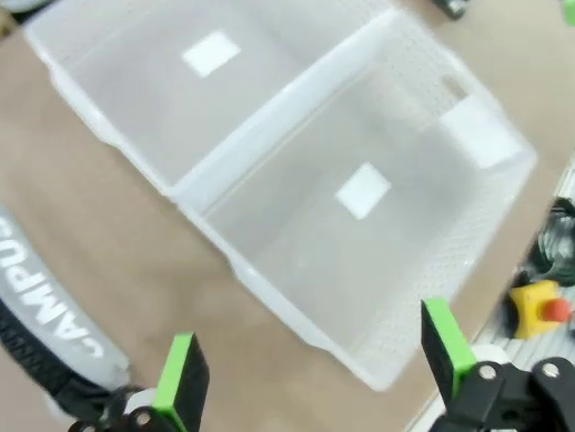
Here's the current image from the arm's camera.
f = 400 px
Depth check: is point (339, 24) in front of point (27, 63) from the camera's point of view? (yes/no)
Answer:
No
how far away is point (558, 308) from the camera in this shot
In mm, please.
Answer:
The camera is 490mm from point (558, 308).
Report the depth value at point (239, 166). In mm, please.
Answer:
It's 359mm away.
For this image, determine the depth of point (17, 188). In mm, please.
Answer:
It's about 314mm away.
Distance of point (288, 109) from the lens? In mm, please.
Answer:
353mm, roughly.
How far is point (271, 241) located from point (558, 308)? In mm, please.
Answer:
444mm or so.
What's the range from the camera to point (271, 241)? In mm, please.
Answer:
The camera is 381mm from point (271, 241).
